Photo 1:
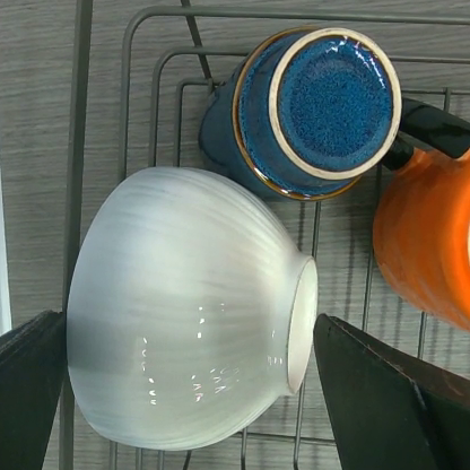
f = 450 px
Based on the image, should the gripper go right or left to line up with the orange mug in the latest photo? Right.
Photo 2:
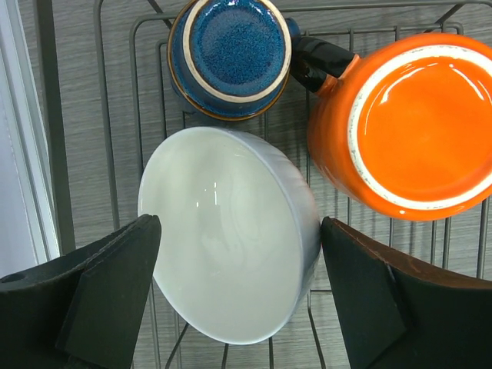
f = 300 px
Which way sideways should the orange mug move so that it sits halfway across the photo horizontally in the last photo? Left.
